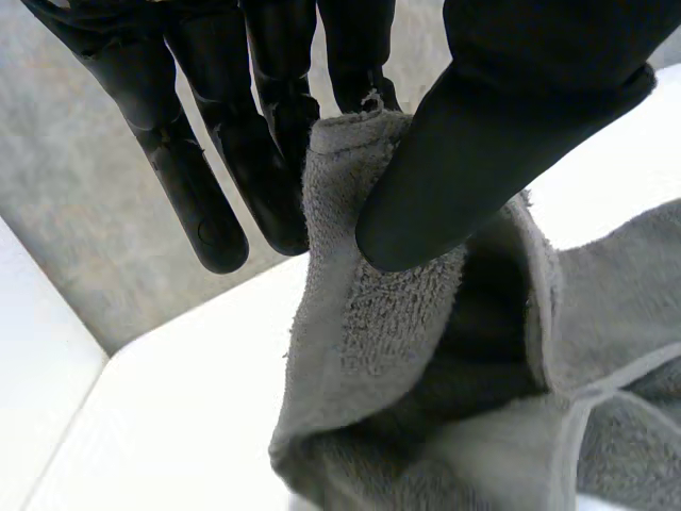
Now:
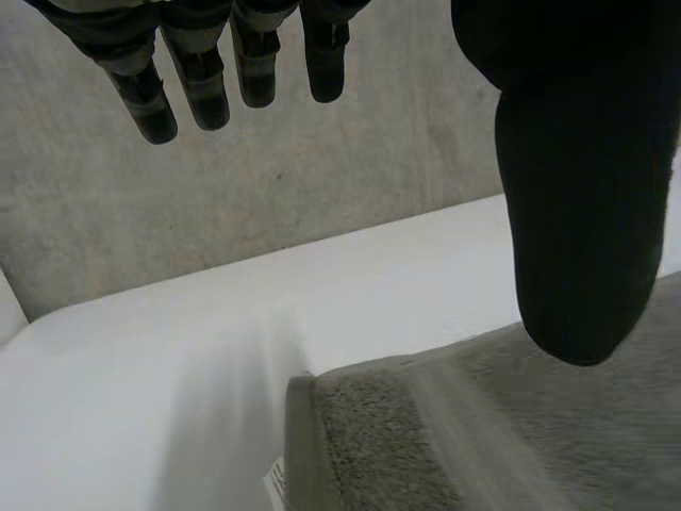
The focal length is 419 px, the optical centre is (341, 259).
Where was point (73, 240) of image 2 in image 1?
[126, 290]
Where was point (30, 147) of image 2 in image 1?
[82, 231]
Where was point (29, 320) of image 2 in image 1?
[109, 356]
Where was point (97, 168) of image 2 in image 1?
[130, 234]
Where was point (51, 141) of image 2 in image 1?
[95, 223]
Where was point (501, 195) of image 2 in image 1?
hidden
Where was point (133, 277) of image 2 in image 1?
[174, 307]
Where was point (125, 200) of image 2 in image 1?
[155, 253]
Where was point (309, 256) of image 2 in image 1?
[299, 263]
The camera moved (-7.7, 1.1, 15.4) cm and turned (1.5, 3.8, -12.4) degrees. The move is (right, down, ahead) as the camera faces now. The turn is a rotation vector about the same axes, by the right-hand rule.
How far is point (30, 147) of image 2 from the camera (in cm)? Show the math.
Match in image 1: (82, 231)
Lens distortion: small
Corrected for the turn = (82, 231) rotated by (-1.5, -3.8, 12.4) degrees = (55, 181)
Shift in y = 181 - 147 = 34 px
Pixels from centre = 181 - 259 = -78 px
Depth = (focal length * move down - pixels from centre * move ahead) / shift = (419 * 1.1 - (-78) * 15.4) / 34 = (460.9 - (-1201.2)) / 34 = 1662.1 / 34 = 48.9 cm
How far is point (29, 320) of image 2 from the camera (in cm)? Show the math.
Match in image 1: (109, 356)
Lens distortion: small
Corrected for the turn = (109, 356) rotated by (-1.5, -3.8, 12.4) degrees = (52, 314)
Shift in x = 52 - 29 = 23 px
Pixels from centre = 52 - 341 = -289 px
Depth = (focal length * move right - pixels from centre * move ahead) / shift = (419 * (-7.7) - (-289) * 15.4) / 23 = (-3226.3 - (-4450.6)) / 23 = 1224.3 / 23 = 53.2 cm
